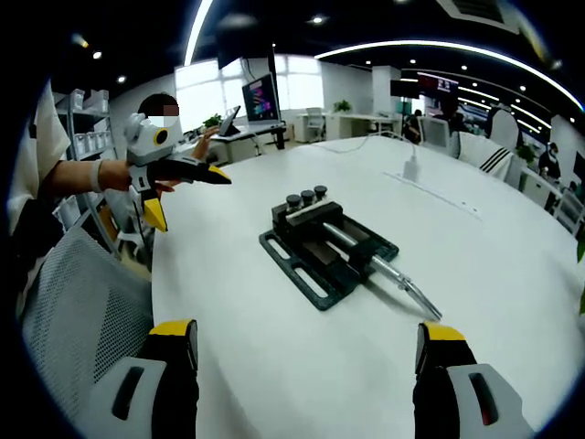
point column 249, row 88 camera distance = 0.76 m
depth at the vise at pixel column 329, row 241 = 0.24 m
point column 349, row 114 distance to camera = 3.40 m
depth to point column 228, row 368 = 0.14 m
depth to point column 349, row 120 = 3.35 m
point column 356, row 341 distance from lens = 0.15 m
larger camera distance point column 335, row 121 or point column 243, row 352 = point column 335, row 121
